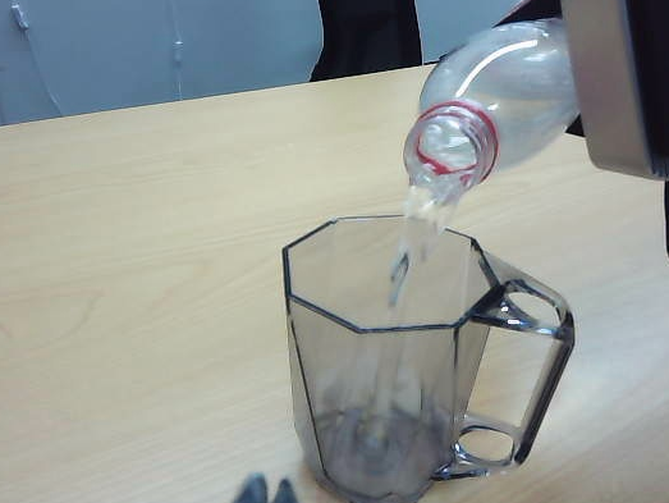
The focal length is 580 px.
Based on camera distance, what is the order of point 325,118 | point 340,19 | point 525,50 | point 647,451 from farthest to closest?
point 340,19 > point 325,118 > point 647,451 > point 525,50

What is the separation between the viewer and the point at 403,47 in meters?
1.44

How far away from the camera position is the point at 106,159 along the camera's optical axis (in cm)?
56.1

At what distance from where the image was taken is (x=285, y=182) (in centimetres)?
52.1

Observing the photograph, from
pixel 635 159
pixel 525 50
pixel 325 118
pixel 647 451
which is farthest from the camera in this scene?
pixel 325 118

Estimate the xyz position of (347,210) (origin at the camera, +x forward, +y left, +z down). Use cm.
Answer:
(47.6, -1.0, -3.4)

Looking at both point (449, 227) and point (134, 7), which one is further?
point (134, 7)

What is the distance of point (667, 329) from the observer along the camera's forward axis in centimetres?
34.8

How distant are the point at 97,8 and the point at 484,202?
1.58 m

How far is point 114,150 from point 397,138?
288 millimetres

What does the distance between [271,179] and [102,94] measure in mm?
1484

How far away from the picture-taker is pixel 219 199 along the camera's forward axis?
0.49m

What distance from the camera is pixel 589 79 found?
188 mm

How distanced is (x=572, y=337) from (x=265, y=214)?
30.5 cm

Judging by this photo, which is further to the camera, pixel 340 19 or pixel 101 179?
pixel 340 19

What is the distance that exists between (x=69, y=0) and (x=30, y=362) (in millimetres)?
1633

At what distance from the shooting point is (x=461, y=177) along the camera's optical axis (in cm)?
20.8

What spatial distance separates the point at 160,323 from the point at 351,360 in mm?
190

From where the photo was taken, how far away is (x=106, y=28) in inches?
67.61

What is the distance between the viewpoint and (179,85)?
6.201ft

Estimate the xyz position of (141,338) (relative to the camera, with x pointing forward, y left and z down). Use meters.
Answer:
(0.336, 0.112, 0.051)

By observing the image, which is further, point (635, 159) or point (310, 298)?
point (310, 298)

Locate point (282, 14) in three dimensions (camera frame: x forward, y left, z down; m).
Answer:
(1.948, 0.174, -0.782)
